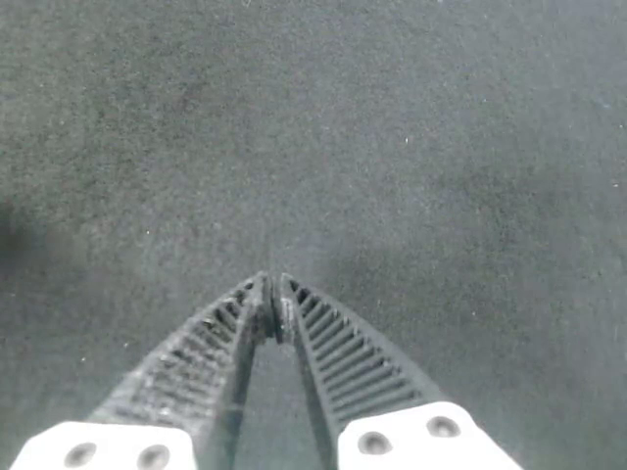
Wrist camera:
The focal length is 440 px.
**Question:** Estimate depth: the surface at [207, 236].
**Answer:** 17.8 centimetres

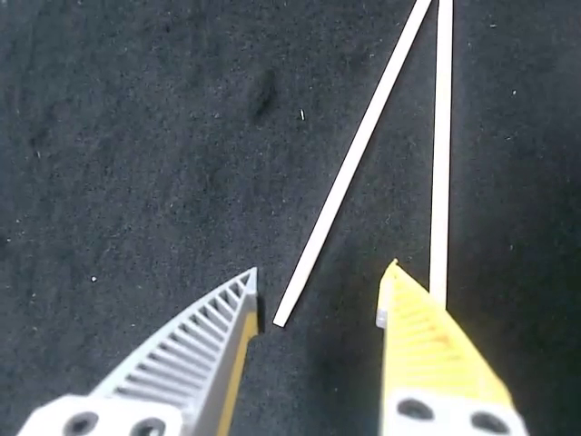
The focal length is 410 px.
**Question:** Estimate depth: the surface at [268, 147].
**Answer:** 17.8 centimetres

